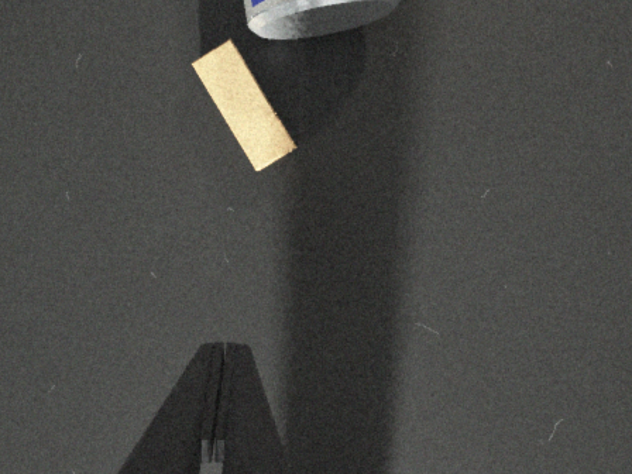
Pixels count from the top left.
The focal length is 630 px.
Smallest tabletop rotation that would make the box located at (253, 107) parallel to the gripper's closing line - 59°
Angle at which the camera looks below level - 83°
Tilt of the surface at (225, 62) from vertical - 90°
